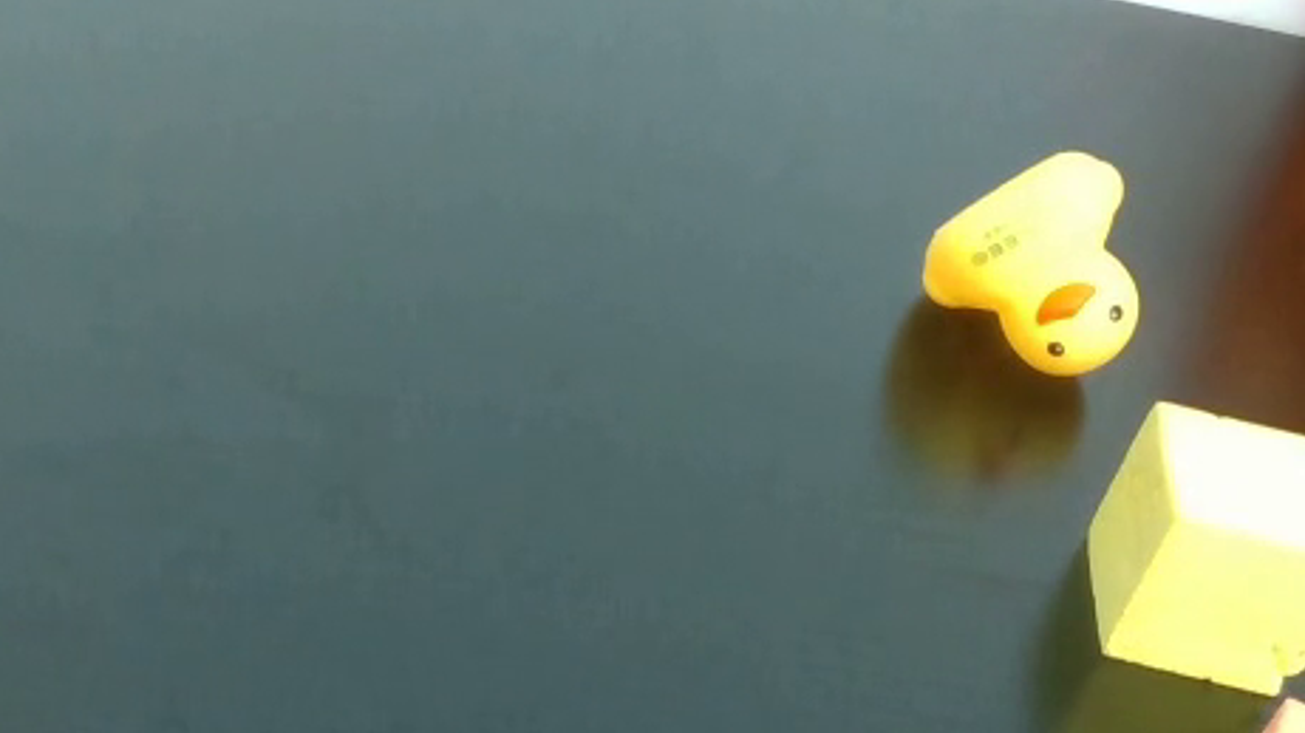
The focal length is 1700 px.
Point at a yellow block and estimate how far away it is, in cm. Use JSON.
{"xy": [1227, 553], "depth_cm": 30.3}
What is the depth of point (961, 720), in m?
0.302
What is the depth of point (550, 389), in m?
0.350
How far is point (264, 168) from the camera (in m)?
0.392
